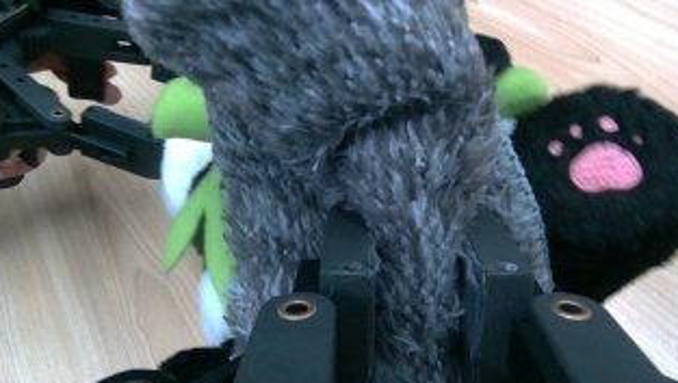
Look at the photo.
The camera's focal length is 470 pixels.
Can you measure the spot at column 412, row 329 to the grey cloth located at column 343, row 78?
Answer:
4.4 centimeters or so.
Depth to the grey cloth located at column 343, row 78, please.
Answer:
7.6 centimeters or so.
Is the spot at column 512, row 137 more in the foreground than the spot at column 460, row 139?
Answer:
no
